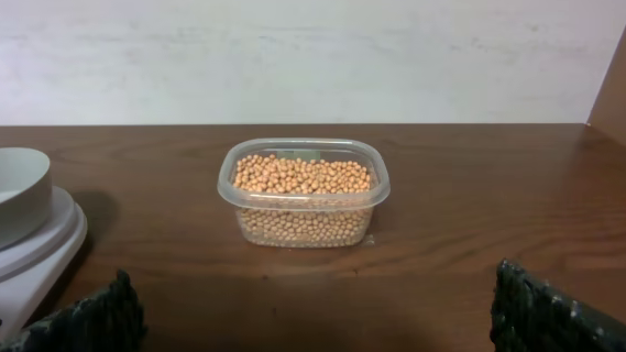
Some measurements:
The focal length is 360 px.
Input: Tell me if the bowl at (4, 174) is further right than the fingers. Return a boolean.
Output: False
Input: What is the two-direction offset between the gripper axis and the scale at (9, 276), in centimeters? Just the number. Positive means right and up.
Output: [-23.4, -11.2]
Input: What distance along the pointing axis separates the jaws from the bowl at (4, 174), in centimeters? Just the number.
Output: 22.1
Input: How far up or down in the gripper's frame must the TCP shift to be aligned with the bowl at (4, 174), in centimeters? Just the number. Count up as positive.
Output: -5.8
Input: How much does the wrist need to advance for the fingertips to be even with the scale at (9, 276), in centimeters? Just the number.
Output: 14.6
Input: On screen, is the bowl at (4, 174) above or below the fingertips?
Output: Above
